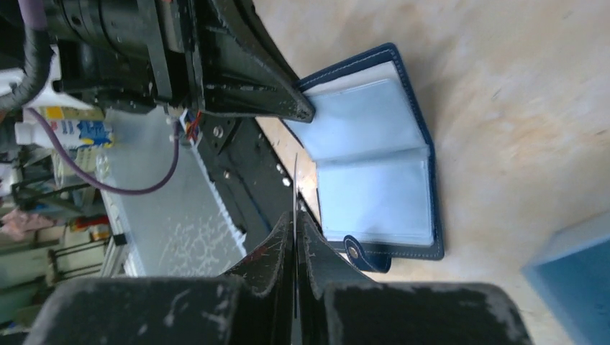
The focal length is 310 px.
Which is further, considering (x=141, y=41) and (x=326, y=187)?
(x=326, y=187)

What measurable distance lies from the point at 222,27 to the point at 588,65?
201 mm

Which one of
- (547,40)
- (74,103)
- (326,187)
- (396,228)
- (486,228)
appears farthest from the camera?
(74,103)

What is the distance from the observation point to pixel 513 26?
0.179m

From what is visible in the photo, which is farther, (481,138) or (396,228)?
(396,228)

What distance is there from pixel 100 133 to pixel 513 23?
2.453 feet

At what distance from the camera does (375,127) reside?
0.216 m

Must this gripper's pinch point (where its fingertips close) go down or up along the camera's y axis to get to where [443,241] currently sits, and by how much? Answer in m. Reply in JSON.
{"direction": "down", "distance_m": 0.027}

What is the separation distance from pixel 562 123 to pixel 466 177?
0.058m

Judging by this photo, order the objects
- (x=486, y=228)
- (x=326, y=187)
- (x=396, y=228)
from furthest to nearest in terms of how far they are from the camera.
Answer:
(x=326, y=187)
(x=396, y=228)
(x=486, y=228)

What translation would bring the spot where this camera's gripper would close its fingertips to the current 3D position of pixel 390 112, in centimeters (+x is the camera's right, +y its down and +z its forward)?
(5.9, -6.1, 5.2)

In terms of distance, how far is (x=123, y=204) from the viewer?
690mm

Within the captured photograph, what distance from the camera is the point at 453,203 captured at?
21.2cm

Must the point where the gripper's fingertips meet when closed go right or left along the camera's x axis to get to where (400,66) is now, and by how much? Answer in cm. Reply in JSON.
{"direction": "right", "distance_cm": 5.9}

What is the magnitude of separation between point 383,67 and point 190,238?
1.323 feet

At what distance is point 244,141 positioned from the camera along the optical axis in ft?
1.209

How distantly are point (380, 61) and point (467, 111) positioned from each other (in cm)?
6.9

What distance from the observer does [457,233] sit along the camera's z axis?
0.695 ft

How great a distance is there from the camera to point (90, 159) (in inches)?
31.14

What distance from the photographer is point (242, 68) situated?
0.677ft

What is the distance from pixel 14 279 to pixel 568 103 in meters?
5.166

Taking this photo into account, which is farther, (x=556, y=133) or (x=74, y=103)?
(x=74, y=103)

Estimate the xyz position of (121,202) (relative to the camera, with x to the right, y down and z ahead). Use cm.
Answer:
(-41.2, 6.2, 69.4)

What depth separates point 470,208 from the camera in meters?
0.205

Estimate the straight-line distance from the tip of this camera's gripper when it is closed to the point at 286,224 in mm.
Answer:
29

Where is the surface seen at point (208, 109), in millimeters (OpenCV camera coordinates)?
(-69, -47, 222)

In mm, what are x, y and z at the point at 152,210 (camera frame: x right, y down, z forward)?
(-281, 67, 571)
